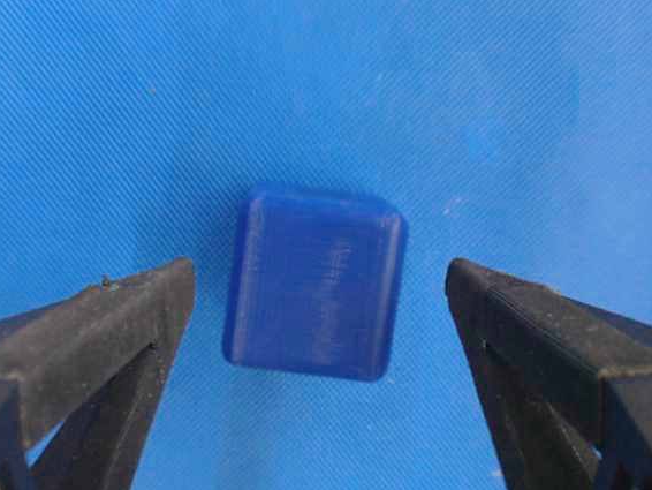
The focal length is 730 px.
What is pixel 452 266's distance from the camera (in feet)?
0.53

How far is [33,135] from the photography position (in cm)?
20.5

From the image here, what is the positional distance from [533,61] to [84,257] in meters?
0.14

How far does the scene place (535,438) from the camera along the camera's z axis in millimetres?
129

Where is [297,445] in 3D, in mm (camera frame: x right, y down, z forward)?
(-8, 60, 220)

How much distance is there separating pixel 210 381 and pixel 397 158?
8.5 centimetres

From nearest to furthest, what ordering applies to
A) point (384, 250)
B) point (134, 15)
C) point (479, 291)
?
point (479, 291) → point (384, 250) → point (134, 15)

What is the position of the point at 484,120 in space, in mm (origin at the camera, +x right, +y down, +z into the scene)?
(45, -36, 211)

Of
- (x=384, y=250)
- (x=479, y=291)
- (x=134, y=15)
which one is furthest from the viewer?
(x=134, y=15)

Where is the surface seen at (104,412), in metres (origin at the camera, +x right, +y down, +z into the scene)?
(-0.041, 0.031, 0.134)

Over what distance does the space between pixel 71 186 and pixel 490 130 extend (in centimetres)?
12.0

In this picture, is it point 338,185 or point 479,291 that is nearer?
point 479,291

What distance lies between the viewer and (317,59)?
0.675 feet

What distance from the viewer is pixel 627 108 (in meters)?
0.21

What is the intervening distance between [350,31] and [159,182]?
68 millimetres

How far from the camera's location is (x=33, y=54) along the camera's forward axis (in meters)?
0.20

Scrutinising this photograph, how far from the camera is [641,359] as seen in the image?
0.10 meters

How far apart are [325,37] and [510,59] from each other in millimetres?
53

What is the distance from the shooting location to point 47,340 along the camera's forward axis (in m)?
0.11

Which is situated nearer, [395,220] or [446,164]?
[395,220]

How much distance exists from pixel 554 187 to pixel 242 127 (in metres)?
0.09

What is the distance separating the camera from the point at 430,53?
20.7cm

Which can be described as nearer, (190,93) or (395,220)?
(395,220)
